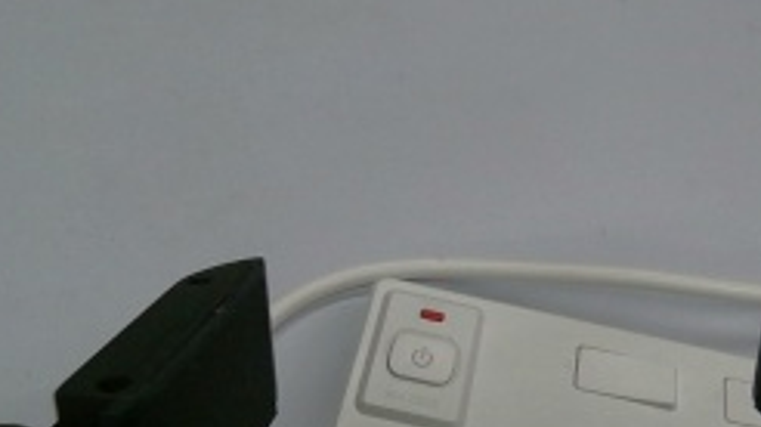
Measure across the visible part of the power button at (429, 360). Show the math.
True span: about 1.7 cm
Edge pixels: (391, 352), (452, 365)
Span in the image = sqrt((452 - 391)^2 + (365 - 352)^2) = 62 px
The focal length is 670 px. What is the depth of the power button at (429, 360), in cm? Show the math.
Distance from the camera = focal length * true span / span in the image = 670 * 1.7 / 62 = 18.4 cm
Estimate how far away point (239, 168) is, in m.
0.242
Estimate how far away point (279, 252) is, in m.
0.227
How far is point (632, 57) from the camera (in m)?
0.300
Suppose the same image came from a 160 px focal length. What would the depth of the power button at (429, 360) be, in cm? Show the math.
Distance from the camera = focal length * true span / span in the image = 160 * 1.7 / 62 = 4.4 cm
